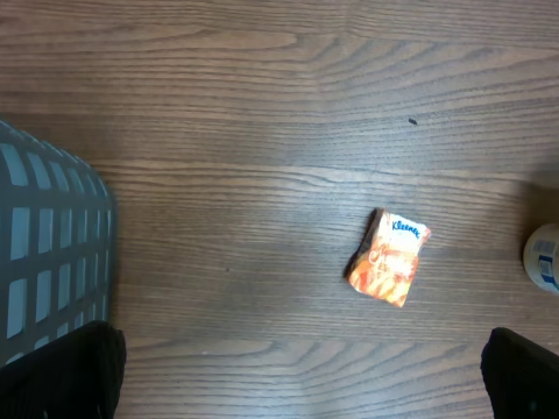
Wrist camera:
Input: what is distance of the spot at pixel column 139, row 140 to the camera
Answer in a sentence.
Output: The camera is 35.2 cm from the spot at pixel column 139, row 140.
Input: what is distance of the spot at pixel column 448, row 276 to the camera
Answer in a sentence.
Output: The camera is 34.9 cm from the spot at pixel column 448, row 276.
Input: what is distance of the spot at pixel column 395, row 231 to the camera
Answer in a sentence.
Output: The camera is 31.8 cm from the spot at pixel column 395, row 231.
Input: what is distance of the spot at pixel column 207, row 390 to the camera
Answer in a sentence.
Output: The camera is 35.4 cm from the spot at pixel column 207, row 390.
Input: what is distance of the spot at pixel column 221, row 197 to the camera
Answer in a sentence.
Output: The camera is 35.2 cm from the spot at pixel column 221, row 197.
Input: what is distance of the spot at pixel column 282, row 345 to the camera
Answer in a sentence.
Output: The camera is 35.2 cm from the spot at pixel column 282, row 345.
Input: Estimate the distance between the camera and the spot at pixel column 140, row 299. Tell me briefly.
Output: Approximately 35.4 cm.
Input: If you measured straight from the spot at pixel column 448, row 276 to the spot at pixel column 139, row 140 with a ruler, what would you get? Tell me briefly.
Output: Best guess: 31.5 cm.
